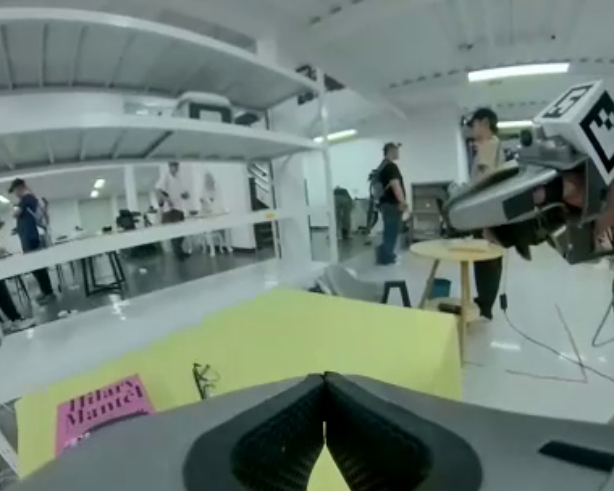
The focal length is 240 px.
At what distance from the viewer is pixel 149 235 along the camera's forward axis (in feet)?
2.657

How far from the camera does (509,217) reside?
17.1 centimetres

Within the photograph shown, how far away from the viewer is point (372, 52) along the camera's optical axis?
8.174ft

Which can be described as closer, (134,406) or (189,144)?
(134,406)

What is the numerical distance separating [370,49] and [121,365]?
3.479 metres

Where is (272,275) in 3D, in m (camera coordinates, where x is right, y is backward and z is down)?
(-0.225, -1.564, 0.193)

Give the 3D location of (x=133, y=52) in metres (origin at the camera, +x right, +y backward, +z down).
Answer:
(-0.782, -0.808, -0.871)

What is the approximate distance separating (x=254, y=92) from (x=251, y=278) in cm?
123.0

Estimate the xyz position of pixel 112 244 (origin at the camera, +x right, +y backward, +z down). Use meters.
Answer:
(-0.655, -0.706, -0.007)

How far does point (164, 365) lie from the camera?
43.5 cm

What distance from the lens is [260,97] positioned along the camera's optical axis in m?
1.564

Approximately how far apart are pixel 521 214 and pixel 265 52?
234.6cm

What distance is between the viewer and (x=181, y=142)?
1079 mm

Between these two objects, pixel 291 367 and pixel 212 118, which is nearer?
pixel 291 367

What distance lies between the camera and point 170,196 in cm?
384.7

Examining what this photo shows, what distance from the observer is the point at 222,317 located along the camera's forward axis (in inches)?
25.94

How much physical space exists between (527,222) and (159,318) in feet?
4.001

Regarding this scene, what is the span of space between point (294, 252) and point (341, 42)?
2.414 meters

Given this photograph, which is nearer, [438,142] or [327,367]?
[327,367]

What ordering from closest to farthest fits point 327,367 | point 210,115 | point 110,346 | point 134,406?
point 134,406 < point 327,367 < point 110,346 < point 210,115

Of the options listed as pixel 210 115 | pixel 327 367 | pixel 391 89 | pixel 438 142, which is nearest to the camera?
pixel 327 367

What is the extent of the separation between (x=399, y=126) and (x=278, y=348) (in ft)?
16.951

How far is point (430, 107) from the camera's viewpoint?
162.33 inches
